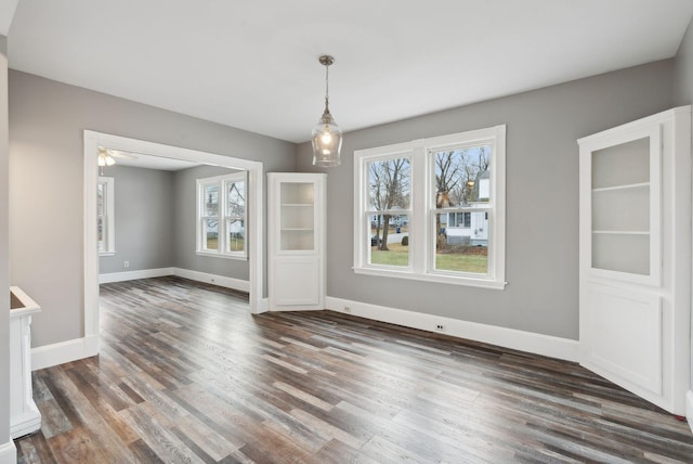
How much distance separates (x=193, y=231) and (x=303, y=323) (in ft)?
15.8

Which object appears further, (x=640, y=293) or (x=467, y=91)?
(x=467, y=91)

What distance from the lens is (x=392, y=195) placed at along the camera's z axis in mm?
4727

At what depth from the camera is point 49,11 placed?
86.7 inches

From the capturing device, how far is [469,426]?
7.45ft

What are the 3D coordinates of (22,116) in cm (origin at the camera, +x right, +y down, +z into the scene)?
(-300, -107, 308)

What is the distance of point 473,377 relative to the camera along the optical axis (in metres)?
2.97

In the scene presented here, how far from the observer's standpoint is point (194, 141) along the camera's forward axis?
439cm

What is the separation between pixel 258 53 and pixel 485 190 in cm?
282

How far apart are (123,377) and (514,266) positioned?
401cm

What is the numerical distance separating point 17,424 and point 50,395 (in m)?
0.57

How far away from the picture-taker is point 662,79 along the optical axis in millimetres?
2869

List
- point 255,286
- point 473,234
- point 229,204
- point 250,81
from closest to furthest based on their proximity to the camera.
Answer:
point 250,81 → point 473,234 → point 255,286 → point 229,204

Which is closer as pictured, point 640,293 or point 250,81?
point 640,293

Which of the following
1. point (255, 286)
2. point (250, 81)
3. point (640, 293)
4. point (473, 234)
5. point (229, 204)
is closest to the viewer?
point (640, 293)

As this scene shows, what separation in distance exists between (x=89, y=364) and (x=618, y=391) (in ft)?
15.7

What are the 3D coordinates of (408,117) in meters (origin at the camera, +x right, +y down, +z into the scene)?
(0.82, -1.51, 4.40)

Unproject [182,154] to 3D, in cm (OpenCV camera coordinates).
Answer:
(-209, -99, 425)

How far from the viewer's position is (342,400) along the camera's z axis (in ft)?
8.54

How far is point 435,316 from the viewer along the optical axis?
166 inches

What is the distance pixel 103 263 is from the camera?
7.55m

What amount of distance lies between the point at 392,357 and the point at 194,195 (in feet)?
21.5

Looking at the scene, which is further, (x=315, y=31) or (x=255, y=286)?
(x=255, y=286)
